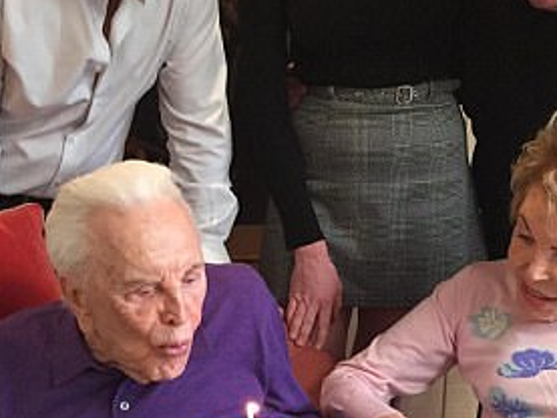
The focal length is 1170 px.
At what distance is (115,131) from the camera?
2246 mm

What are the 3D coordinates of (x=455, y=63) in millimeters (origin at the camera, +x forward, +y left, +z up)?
(2212, -328, 270)

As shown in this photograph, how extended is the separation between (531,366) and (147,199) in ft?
2.16

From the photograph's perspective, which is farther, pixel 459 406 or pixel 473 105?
pixel 459 406

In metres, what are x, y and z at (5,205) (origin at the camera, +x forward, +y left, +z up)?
(2.19, 0.52, 0.01)

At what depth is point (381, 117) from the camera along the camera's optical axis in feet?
7.13

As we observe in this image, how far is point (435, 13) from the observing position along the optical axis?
6.97ft

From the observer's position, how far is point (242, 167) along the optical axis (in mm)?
2658

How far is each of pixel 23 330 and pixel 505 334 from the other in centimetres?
75

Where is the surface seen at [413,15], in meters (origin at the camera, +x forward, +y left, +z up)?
(2.12, -0.24, 0.34)

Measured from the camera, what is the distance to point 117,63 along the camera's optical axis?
2.13 meters

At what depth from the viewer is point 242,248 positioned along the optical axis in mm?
3045

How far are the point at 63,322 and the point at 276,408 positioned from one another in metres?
0.36

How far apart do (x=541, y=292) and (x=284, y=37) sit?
725 mm

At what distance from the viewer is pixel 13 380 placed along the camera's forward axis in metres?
1.66

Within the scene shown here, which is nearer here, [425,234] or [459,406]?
[425,234]

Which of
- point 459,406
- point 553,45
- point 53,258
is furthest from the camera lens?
point 459,406

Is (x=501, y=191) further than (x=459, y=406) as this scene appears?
No

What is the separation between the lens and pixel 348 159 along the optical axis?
2.19 meters

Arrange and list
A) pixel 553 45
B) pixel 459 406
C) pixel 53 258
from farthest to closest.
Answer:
pixel 459 406, pixel 553 45, pixel 53 258

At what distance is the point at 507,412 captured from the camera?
1.84 m

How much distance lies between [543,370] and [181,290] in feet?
1.95

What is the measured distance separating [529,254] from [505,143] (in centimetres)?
39
